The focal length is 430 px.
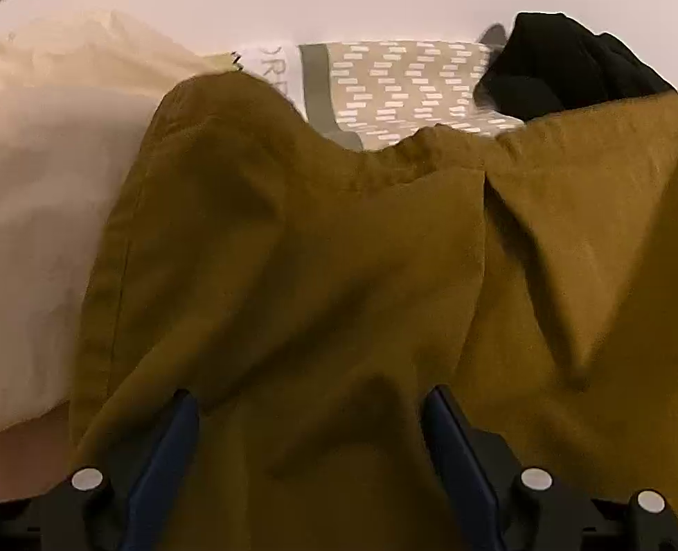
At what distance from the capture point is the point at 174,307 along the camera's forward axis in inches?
4.59

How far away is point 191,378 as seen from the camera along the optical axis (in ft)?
0.368

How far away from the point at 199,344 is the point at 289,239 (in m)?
0.047

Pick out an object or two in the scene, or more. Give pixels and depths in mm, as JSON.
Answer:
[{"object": "patterned sheet", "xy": [411, 89], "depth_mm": 322}, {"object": "olive-brown garment", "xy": [341, 262], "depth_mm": 142}]

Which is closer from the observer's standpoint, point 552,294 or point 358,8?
point 552,294

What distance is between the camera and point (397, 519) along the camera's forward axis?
0.108m

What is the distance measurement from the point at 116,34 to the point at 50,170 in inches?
4.45

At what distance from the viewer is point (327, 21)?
0.290 meters

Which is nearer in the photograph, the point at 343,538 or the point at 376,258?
the point at 343,538

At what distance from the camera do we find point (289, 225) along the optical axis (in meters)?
0.143

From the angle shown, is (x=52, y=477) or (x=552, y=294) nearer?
(x=52, y=477)

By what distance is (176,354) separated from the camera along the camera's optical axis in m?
0.109

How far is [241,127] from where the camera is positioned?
0.135 meters

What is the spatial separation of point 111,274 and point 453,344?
0.371ft

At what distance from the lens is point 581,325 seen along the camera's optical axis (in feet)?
0.505

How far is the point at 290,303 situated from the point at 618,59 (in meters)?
0.372

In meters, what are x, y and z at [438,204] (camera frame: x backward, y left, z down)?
(-0.161, -0.039, -0.027)

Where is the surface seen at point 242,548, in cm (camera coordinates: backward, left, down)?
(-9.9, 2.5, 7.6)
